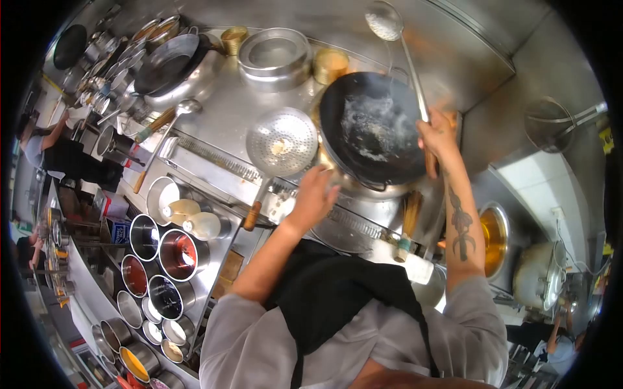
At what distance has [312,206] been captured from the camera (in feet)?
1.41

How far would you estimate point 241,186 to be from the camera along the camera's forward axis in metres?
0.71

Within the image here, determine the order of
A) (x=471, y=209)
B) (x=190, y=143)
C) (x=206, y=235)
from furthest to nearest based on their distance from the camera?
(x=190, y=143)
(x=206, y=235)
(x=471, y=209)

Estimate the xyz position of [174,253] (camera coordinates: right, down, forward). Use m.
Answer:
(-0.528, 0.212, 0.603)

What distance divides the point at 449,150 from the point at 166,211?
69.1 cm

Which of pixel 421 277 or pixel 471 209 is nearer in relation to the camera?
pixel 471 209

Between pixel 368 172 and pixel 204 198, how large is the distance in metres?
0.63

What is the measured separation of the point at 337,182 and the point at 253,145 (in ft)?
1.13

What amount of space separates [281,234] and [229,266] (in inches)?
24.98

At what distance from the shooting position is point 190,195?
0.68 meters

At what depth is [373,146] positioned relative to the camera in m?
0.69

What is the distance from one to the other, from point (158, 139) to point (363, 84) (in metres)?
0.90

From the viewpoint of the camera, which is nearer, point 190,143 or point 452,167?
point 452,167

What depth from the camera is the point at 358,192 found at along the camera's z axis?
30.89 inches

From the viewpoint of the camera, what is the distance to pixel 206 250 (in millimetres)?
645

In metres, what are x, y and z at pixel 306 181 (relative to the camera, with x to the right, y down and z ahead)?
(-0.016, -0.038, 0.457)

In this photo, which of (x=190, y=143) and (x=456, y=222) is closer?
(x=456, y=222)

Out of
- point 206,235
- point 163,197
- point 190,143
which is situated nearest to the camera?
point 206,235

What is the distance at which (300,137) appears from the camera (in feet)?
2.38

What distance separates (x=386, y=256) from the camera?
2.149ft

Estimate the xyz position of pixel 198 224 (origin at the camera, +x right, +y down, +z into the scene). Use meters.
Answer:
(-0.323, 0.074, 0.491)

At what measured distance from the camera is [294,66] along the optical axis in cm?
72.9

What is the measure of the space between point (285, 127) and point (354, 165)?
301mm
